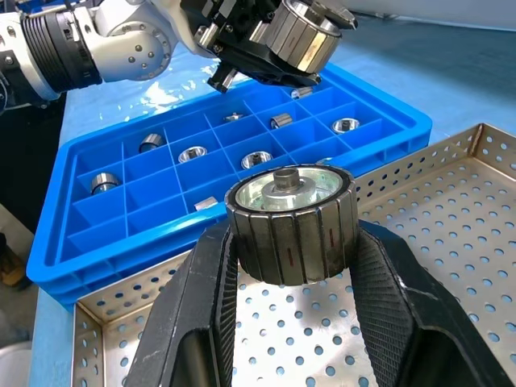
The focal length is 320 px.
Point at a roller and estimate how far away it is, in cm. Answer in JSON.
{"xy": [290, 220], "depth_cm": 7.6}
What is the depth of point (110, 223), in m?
0.287
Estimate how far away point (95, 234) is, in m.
0.288
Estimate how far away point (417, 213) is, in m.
0.285
